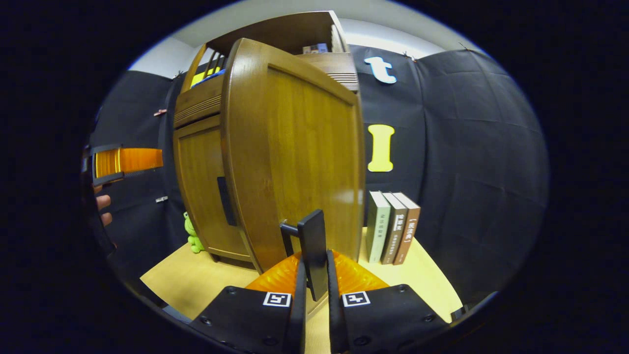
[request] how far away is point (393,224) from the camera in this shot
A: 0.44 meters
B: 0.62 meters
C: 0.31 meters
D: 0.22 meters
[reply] A
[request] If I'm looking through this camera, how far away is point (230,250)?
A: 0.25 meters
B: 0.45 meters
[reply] B
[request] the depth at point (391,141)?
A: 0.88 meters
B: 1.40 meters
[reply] A
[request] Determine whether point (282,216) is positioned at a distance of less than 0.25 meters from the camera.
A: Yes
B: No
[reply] A
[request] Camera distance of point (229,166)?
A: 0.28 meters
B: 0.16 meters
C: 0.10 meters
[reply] C
